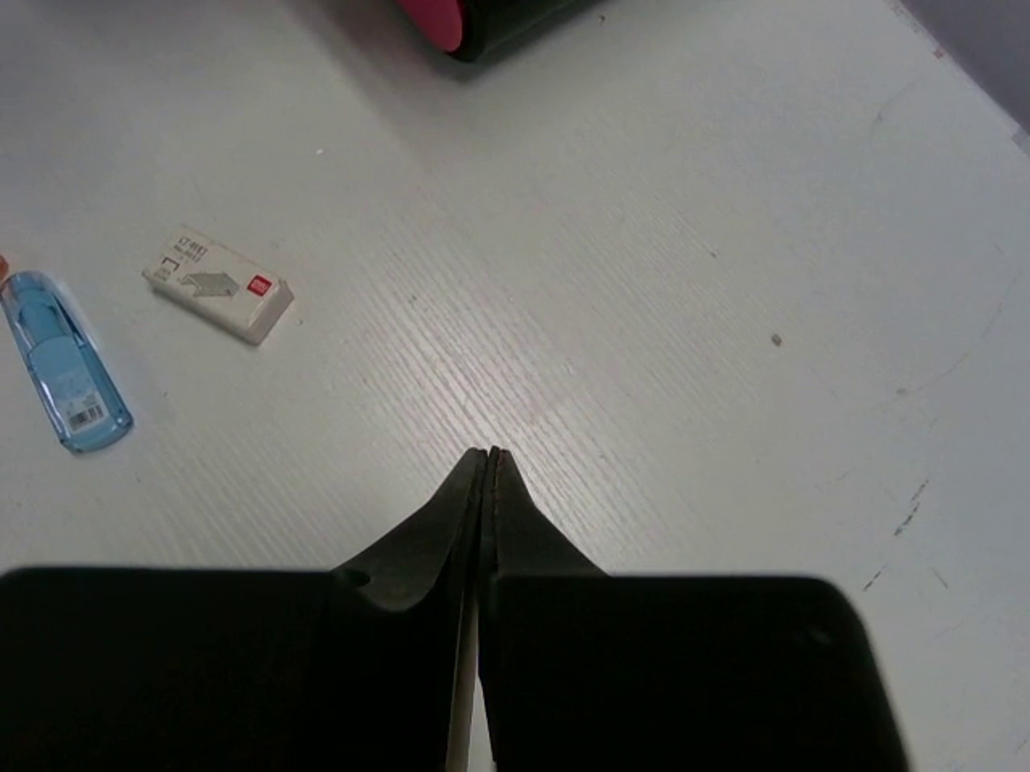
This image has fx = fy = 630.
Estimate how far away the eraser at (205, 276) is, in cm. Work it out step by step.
Physical size ≈ 5.7 cm
Edges: (161, 252), (278, 318)
Size in the image = √((278 - 161)² + (318 - 252)²) = 134 px
Depth = focal length × physical size / size in the image = 630 × 5.7 / 134 = 26.8 cm
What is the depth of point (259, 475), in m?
0.276
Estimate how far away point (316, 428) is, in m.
0.284
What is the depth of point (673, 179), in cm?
34.0
